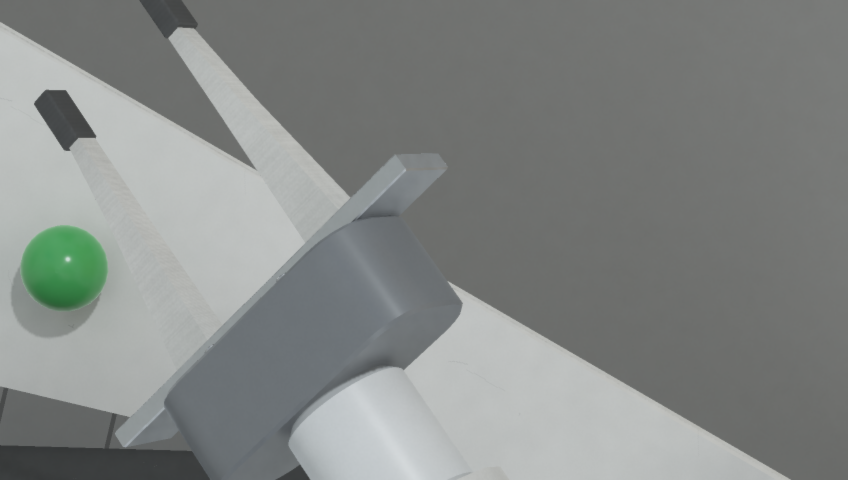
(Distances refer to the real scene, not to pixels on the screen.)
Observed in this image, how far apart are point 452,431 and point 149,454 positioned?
142mm

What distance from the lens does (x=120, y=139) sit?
3.272ft

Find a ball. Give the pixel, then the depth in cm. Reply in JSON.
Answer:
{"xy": [64, 268], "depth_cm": 96.0}

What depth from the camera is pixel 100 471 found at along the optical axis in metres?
0.936

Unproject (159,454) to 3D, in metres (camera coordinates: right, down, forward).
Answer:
(-0.123, 0.099, 0.990)

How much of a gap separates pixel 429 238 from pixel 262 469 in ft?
3.553

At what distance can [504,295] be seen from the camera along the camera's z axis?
171.9 cm

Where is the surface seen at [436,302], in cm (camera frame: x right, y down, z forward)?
(0.4, 1.8, 60.2)

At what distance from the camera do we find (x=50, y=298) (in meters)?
0.966

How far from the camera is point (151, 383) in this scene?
1003 mm

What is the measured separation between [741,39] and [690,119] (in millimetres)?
76

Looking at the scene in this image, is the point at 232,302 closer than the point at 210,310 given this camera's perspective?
No

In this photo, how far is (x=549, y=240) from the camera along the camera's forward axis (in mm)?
1717

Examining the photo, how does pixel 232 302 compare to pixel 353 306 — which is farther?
pixel 232 302

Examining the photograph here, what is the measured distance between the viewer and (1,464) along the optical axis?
947 mm

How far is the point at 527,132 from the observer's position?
5.619 ft

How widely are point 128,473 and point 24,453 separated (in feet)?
0.238

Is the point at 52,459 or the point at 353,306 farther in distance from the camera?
the point at 52,459
